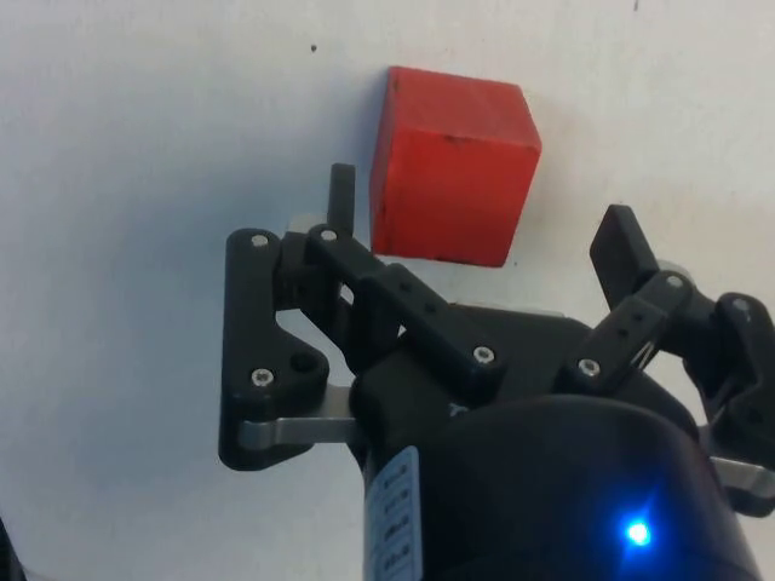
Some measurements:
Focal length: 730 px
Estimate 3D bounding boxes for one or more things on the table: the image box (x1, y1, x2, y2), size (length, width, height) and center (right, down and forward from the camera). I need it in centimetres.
1. red cube: [369, 67, 541, 266], [5.0, 5.0, 5.1], [2.0, -4.7, 26.7] cm

